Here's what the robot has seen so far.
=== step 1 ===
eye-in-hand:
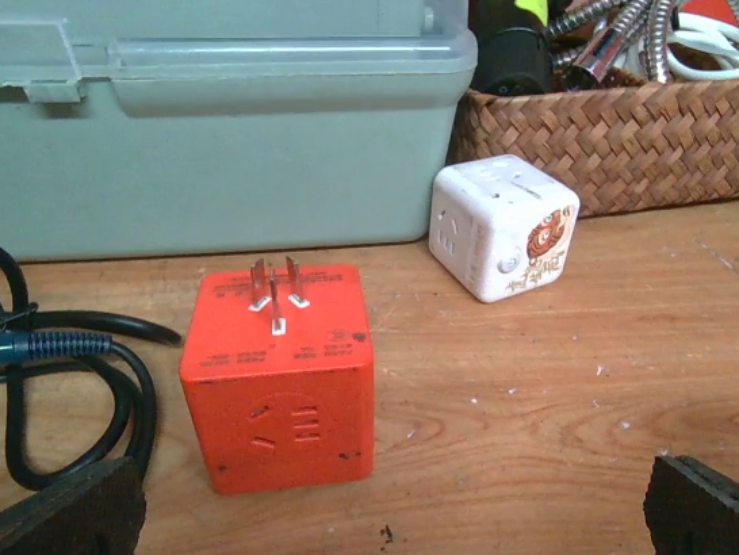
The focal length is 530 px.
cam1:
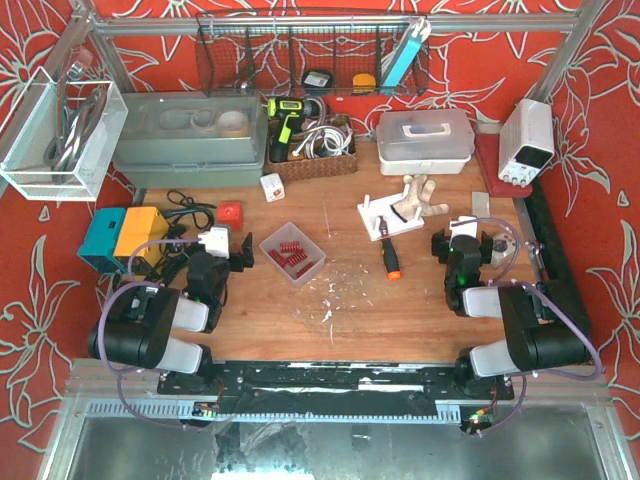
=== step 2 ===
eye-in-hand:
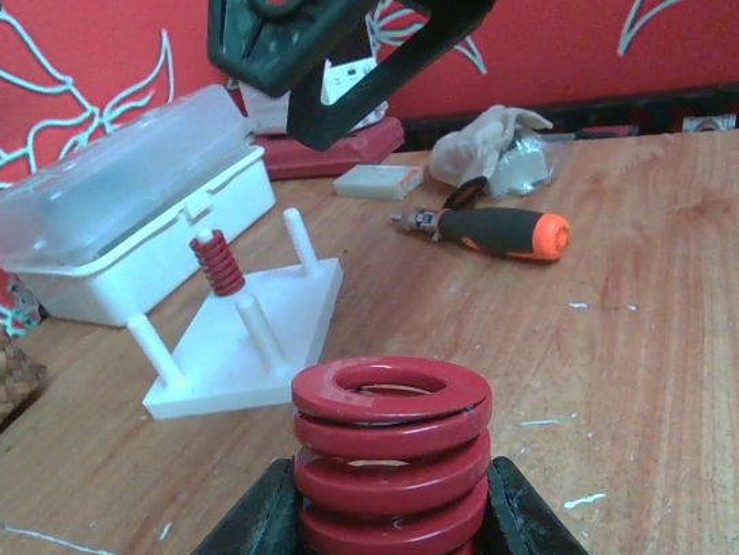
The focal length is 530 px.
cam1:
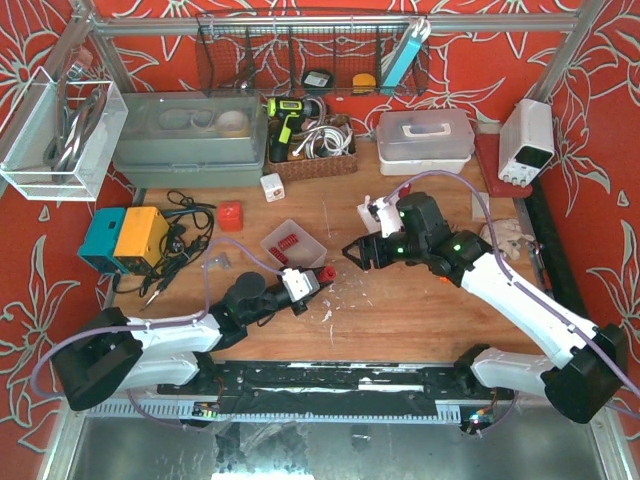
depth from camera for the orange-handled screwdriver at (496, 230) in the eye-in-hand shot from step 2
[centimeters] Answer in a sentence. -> The range from the camera to the orange-handled screwdriver at (496, 230) in the eye-in-hand shot from step 2 is 40.9 centimeters.
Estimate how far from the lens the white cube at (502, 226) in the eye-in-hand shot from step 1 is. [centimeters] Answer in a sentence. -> The distance between the lens and the white cube at (502, 226) in the eye-in-hand shot from step 1 is 25.0 centimeters.
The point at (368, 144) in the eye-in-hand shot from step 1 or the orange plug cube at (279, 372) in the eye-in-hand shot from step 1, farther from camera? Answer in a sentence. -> Of the point at (368, 144) in the eye-in-hand shot from step 1 and the orange plug cube at (279, 372) in the eye-in-hand shot from step 1, the one sitting further away is the point at (368, 144) in the eye-in-hand shot from step 1.
